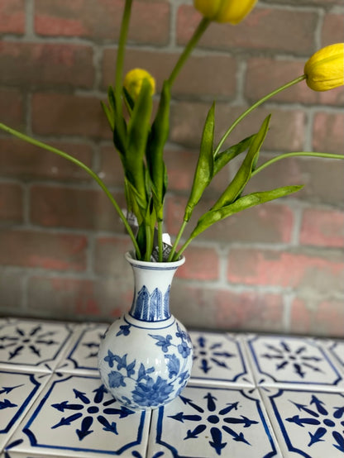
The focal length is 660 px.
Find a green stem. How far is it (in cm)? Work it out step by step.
Position in the image: (255, 107)
Opposite edges: (214, 151), (304, 74)
Apparent size = sqrt((304 - 214)^2 + (151 - 74)^2) = 118 px
Actual size ≈ 14.7 cm
Distance from the camera = focal length * actual size / apparent size = 660 * 14.7 / 118 = 82.2 cm
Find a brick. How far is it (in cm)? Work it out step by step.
Position in the image: (255, 31)
Opposite edges: (177, 28), (314, 31)
Apparent size = sqrt((314 - 177)^2 + (31 - 28)^2) = 137 px
Actual size ≈ 22.3 cm
Distance from the camera = focal length * actual size / apparent size = 660 * 22.3 / 137 = 107.4 cm
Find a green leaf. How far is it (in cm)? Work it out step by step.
Position in the image: (159, 149)
Opposite edges: (159, 218), (165, 81)
Apparent size = sqrt((165 - 159)^2 + (218 - 81)^2) = 137 px
Actual size ≈ 15.9 cm
Distance from the camera = focal length * actual size / apparent size = 660 * 15.9 / 137 = 76.6 cm
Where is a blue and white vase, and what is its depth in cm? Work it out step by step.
Position in the image: (146, 342)
Opposite edges: (140, 408), (155, 263)
Apparent size = sqrt((155 - 140)^2 + (408 - 263)^2) = 146 px
Actual size ≈ 18.7 cm
Distance from the camera = focal length * actual size / apparent size = 660 * 18.7 / 146 = 84.5 cm
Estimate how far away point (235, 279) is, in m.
1.136
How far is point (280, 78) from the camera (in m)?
1.081
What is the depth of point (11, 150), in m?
1.111
